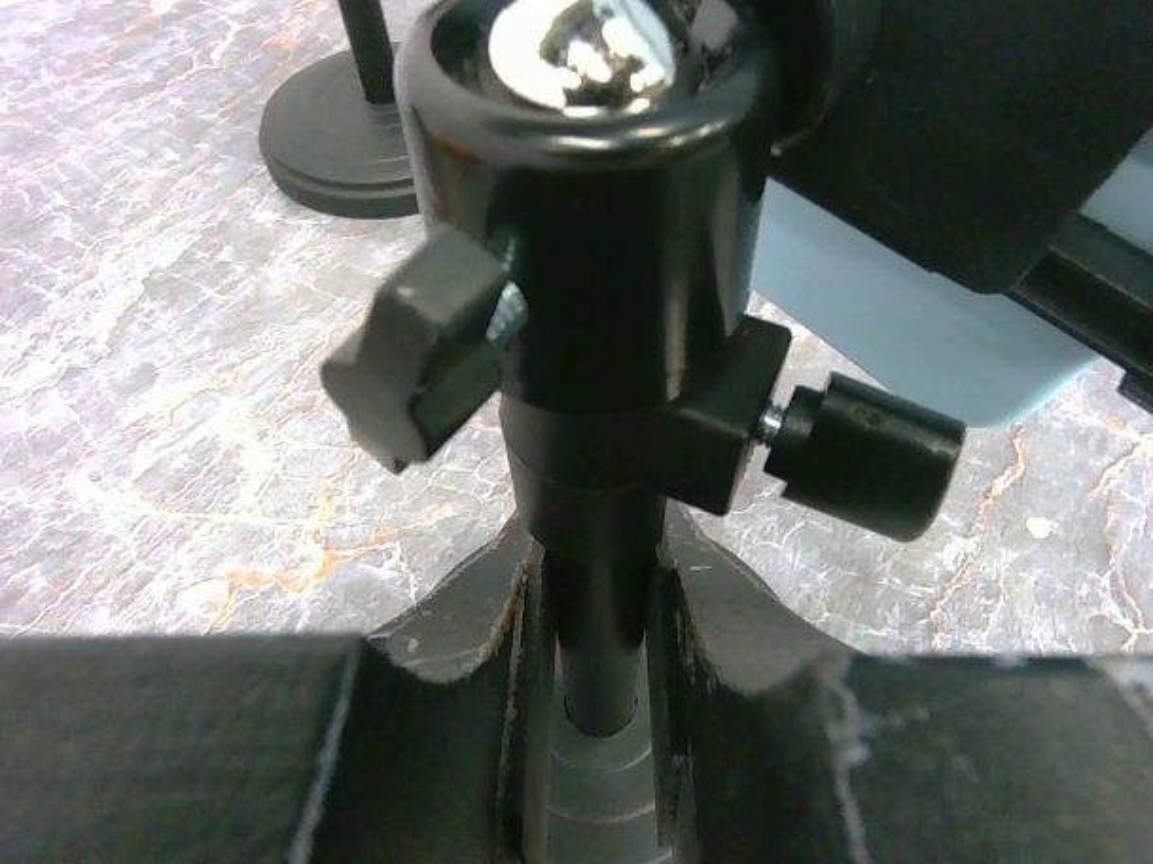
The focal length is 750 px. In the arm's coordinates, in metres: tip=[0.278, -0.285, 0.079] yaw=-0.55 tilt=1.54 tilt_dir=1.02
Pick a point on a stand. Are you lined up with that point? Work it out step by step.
Stand: at (334, 152)
Spot straight below the gripper: (612, 636)
Offset right in the image: about -0.114 m
Offset up in the image: about 0.193 m
Image right, in the arm's axes = (cos(yaw), sin(yaw)) = (cos(-0.55), sin(-0.55)) = (0.853, -0.523)
Image up, in the arm's axes = (-sin(yaw), cos(yaw)) = (0.523, 0.853)
Move = offset right * image right + offset up * image up = -0.114 * (0.853, -0.523) + 0.193 * (0.523, 0.853) = (0.004, 0.224) m
Goal = tip + move = (0.278, -0.285) + (0.004, 0.224) = (0.282, -0.061) m
Length of the move = sqrt(0.004^2 + 0.224^2) = 0.224 m
Lined up (within 0.02 m)? 0.224 >= 0.02, so no
